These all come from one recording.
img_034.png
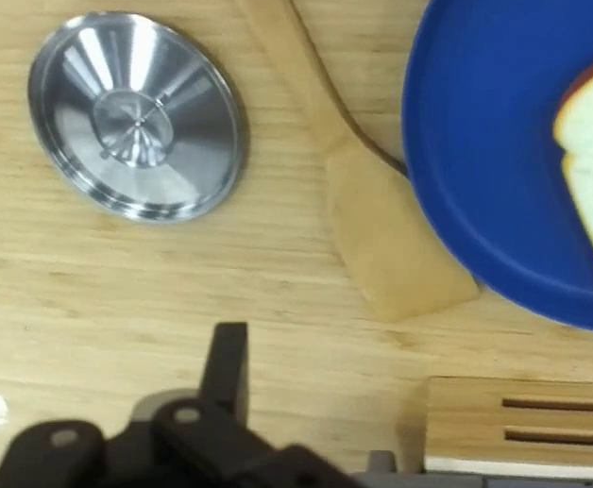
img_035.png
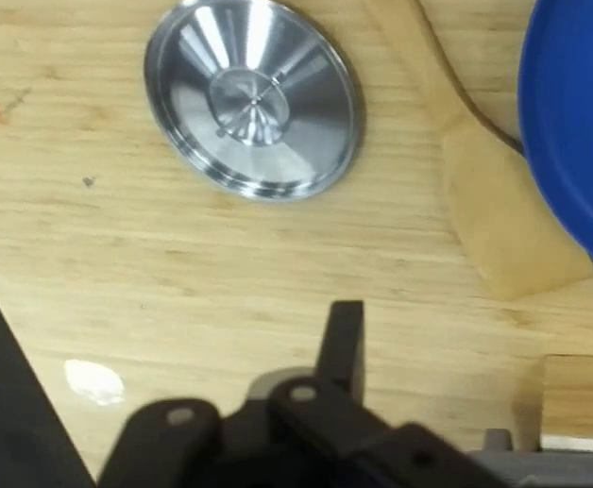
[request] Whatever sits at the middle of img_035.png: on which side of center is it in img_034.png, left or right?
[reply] Left
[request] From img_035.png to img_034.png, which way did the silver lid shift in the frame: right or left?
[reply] Left
